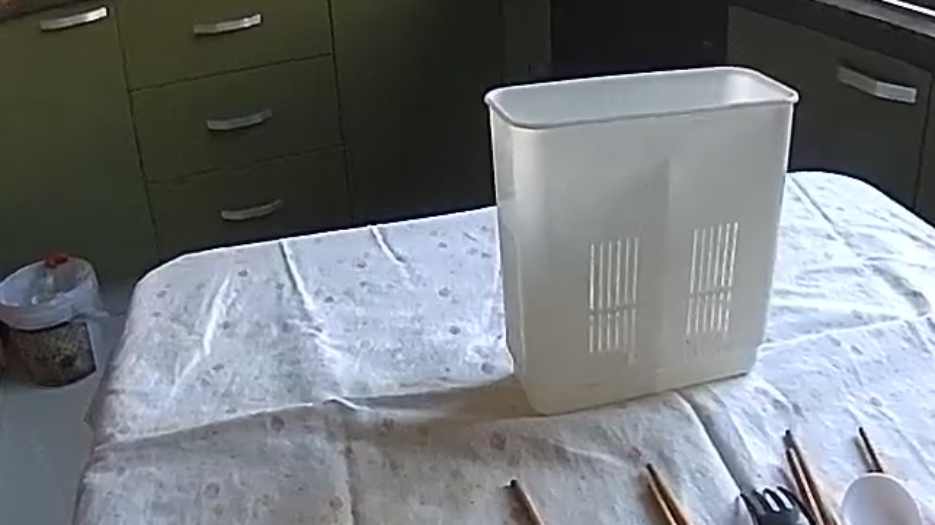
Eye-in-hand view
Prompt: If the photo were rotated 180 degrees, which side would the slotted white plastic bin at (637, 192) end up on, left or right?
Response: left

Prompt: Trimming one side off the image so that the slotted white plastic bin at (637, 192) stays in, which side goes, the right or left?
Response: left

